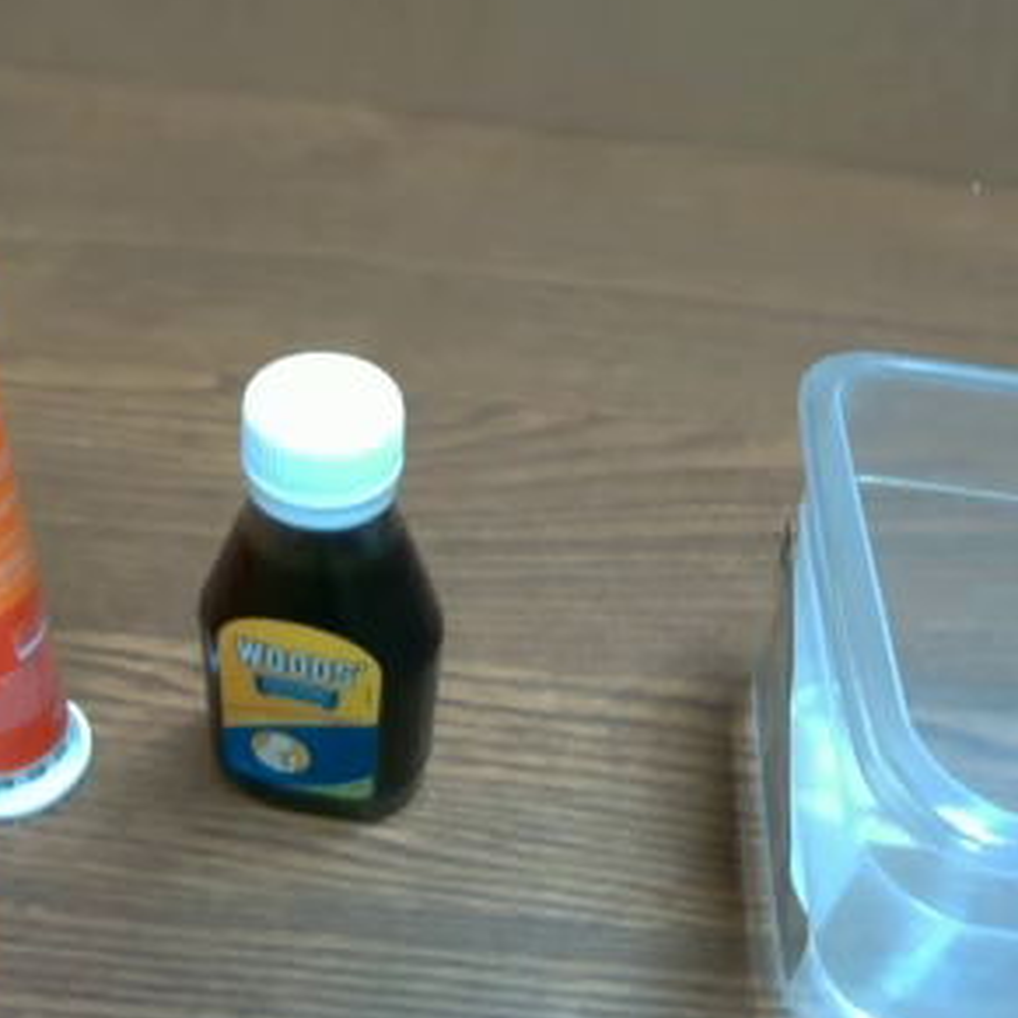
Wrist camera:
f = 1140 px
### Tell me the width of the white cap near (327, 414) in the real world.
2.8 cm

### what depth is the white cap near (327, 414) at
20.5 cm

